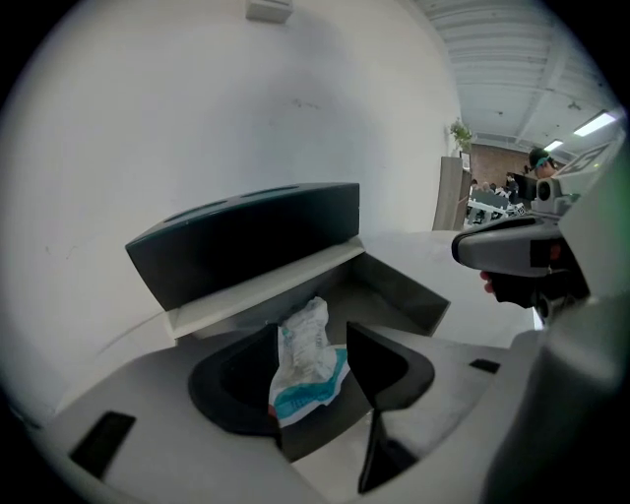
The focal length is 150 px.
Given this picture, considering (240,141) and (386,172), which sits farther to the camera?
(386,172)

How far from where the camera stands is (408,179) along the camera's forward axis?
48.9 cm

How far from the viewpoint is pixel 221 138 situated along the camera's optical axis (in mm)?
176

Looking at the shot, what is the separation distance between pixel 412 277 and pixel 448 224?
99.5cm

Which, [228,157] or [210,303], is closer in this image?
[210,303]

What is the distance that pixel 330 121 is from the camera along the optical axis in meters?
0.257

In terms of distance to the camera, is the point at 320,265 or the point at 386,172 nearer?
the point at 320,265

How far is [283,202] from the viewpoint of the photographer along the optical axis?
5.01 inches

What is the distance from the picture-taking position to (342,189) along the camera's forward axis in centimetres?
15.6

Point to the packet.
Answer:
[304,363]

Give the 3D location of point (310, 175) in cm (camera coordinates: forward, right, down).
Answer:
(28.3, -0.9, -15.5)

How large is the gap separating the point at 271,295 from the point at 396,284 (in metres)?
0.145

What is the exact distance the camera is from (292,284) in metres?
0.151

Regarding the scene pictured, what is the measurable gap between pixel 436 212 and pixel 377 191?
731mm

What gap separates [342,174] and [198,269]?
1.095ft

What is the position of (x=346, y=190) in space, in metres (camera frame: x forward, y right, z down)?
(0.161, 0.037, -0.070)

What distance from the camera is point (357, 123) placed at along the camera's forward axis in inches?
11.46

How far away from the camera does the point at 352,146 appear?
309mm
